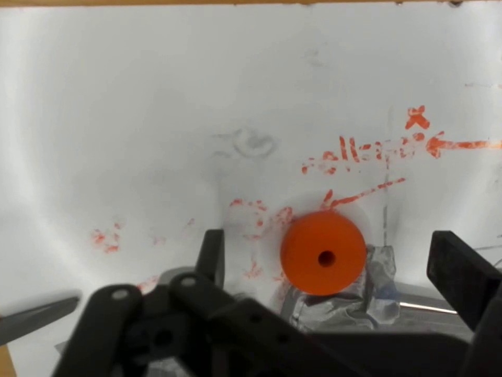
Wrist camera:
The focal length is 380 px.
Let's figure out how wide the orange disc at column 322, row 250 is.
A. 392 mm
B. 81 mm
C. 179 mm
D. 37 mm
D

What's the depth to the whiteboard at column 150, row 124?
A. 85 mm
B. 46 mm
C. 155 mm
C

